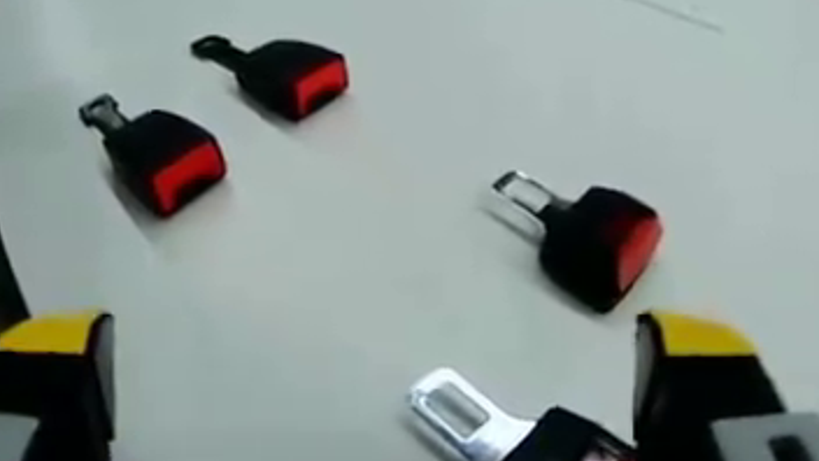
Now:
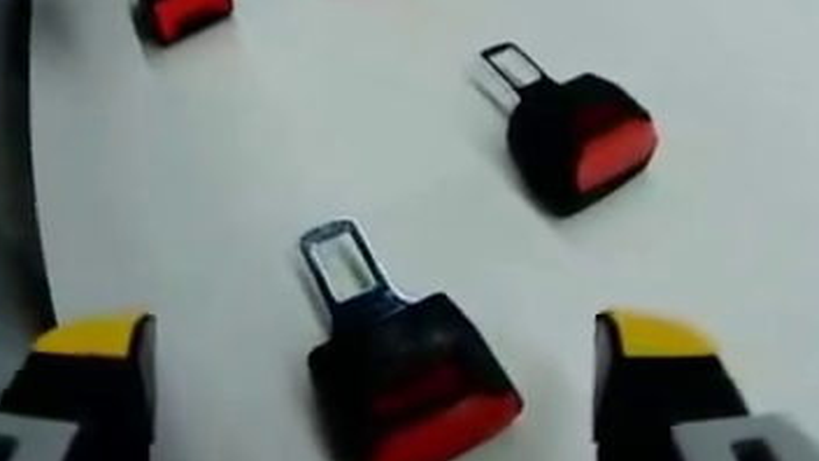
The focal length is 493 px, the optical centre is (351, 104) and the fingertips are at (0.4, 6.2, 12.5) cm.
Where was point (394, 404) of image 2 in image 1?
out of view
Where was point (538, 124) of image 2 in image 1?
[569, 244]
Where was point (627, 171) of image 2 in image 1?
[646, 262]
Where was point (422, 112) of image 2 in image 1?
[452, 251]
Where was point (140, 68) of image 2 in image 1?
[142, 243]
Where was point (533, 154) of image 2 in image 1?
[571, 269]
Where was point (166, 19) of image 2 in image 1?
[164, 191]
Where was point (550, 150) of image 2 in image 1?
[588, 263]
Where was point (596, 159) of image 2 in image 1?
[629, 260]
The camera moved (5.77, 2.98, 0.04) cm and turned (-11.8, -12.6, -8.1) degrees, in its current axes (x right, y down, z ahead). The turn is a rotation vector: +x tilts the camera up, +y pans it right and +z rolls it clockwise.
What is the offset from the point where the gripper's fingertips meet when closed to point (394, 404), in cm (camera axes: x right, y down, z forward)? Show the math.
In image 1: out of view, so can't triangulate
Depth by eye ≈ 10.6 cm
Right of the camera ≈ 1.1 cm
Down from the camera ≈ 7.4 cm
Offset = (right, down, depth) - fingertips = (1.1, 7.4, 10.6) - (0.4, 6.2, 12.5) = (0.7, 1.2, -1.9) cm
Would the fingertips close on that exact spot? maybe
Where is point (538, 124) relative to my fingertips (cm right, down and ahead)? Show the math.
In image 1: (569, 244)
Lens distortion: too large to triangulate
Depth by eye ≈ 17.3 cm
Right of the camera ≈ 6.9 cm
Down from the camera ≈ 0.7 cm
Offset = (right, down, depth) - fingertips = (6.9, 0.7, 17.3) - (0.4, 6.2, 12.5) = (6.5, -5.5, 4.8) cm
Would the fingertips close on that exact spot? no
